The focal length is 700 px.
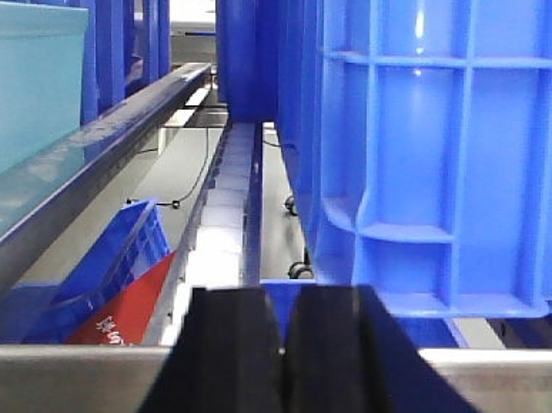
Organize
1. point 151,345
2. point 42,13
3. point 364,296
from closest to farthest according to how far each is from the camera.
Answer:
point 364,296
point 151,345
point 42,13

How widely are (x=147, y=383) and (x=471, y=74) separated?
0.442 feet

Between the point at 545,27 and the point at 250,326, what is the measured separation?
0.173 meters

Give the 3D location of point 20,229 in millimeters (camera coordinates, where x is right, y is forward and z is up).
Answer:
(-104, 292, -9)

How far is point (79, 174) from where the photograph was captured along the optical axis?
1.284 ft

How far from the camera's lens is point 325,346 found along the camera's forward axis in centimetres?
9.4

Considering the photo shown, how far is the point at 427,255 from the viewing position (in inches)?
9.79

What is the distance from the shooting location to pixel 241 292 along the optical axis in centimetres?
10.4

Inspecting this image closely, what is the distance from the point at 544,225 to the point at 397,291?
5.5 cm

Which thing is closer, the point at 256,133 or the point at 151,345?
the point at 151,345

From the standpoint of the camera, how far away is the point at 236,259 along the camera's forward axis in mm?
340

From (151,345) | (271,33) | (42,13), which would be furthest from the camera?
(271,33)

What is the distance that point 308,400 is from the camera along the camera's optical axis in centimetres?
8.5

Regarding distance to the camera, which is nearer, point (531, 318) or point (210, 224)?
point (531, 318)

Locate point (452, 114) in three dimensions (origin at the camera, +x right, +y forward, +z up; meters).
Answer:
(0.058, 0.232, 0.030)

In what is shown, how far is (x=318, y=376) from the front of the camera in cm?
8.9

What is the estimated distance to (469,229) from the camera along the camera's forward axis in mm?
246

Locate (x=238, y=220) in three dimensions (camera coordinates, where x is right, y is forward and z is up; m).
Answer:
(-0.021, 0.402, -0.008)

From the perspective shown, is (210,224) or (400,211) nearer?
(400,211)

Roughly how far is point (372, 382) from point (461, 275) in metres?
0.175

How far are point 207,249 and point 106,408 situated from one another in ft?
0.542

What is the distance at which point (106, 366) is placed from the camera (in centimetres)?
19.0

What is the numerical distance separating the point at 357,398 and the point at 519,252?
0.594 feet
